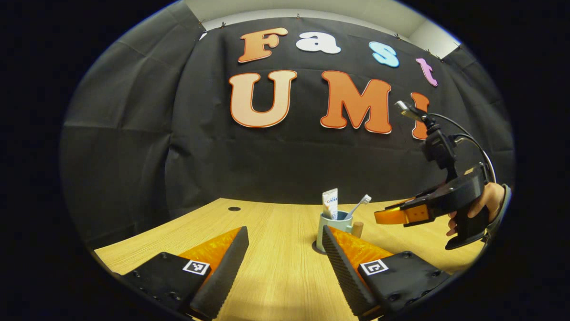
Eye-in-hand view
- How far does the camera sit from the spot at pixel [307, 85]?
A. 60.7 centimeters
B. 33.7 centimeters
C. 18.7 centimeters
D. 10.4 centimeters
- A
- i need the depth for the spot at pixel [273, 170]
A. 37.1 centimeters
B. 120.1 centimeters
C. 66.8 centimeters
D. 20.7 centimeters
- C
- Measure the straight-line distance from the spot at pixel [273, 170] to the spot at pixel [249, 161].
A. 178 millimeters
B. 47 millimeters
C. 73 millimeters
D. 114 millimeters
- D
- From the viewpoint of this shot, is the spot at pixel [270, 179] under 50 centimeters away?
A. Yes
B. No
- B
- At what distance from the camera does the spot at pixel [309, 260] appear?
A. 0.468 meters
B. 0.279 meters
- B
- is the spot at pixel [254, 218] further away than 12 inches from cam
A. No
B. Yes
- B
